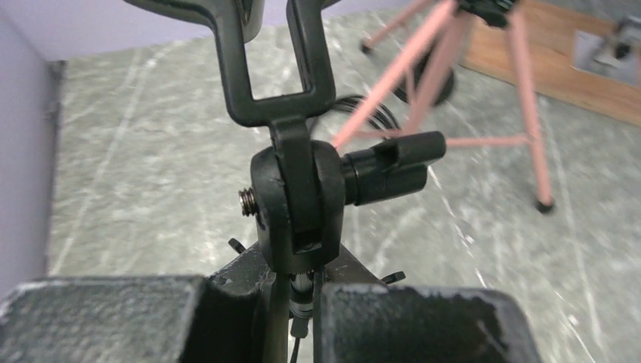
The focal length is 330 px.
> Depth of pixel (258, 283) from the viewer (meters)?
0.07 meters.
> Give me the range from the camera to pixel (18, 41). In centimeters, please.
48 centimeters.
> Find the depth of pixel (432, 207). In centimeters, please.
44 centimeters.
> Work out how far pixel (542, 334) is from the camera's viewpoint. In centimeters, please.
37 centimeters.
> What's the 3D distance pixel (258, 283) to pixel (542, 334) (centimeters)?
43 centimeters.
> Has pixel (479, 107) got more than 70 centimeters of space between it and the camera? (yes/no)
No.
